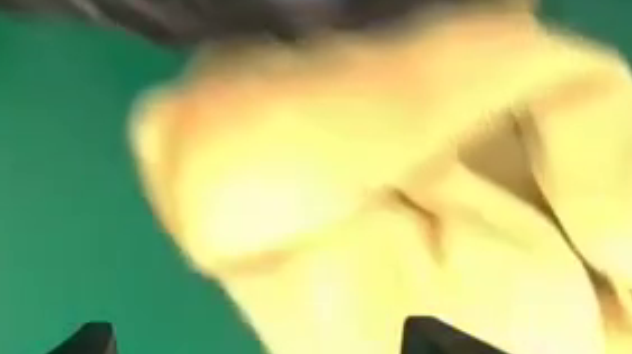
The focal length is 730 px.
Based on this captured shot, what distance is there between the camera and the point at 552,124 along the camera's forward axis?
20.6 cm

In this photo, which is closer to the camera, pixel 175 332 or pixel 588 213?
pixel 588 213

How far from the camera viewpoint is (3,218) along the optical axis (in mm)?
276

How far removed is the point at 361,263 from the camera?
0.759ft

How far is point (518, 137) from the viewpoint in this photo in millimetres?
212

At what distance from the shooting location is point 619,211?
0.720 feet

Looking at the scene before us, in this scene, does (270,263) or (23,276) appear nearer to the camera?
(270,263)

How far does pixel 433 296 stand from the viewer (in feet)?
0.767

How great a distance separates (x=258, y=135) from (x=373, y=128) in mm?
35

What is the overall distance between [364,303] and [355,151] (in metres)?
0.051

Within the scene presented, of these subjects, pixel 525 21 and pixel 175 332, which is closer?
pixel 525 21

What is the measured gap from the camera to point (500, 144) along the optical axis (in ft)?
0.707

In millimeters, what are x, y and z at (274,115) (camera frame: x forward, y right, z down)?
(221, -13, -18)

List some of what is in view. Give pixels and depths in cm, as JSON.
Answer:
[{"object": "yellow towel", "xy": [480, 243], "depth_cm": 23.3}]

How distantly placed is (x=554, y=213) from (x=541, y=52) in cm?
4.9

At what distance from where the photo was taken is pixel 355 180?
0.214m

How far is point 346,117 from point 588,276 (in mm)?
87

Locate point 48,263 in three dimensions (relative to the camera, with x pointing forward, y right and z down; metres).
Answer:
(0.270, -0.105, 0.034)
